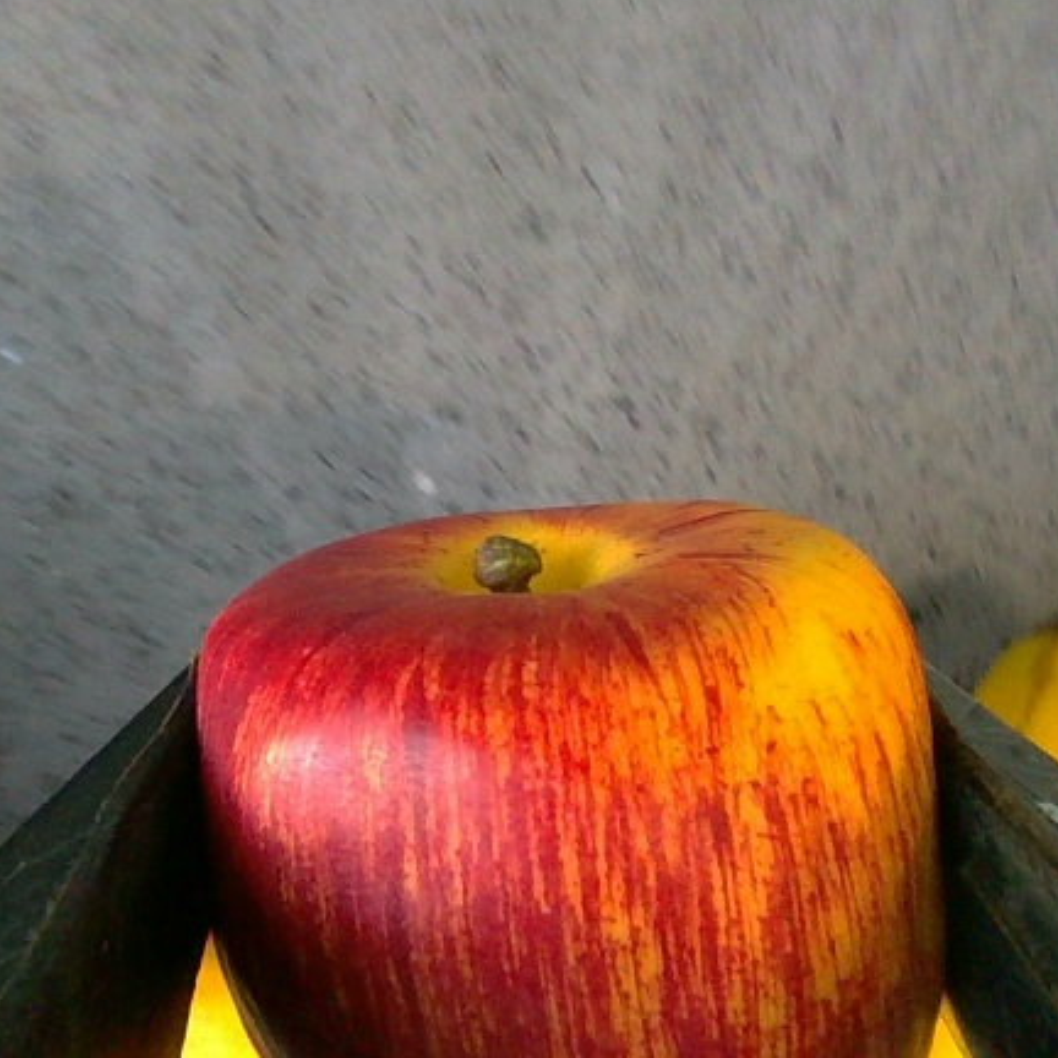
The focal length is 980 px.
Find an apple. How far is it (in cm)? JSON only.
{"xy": [569, 782], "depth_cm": 6.4}
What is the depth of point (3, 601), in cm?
18.6
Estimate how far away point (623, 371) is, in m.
0.20
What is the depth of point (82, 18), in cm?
24.2
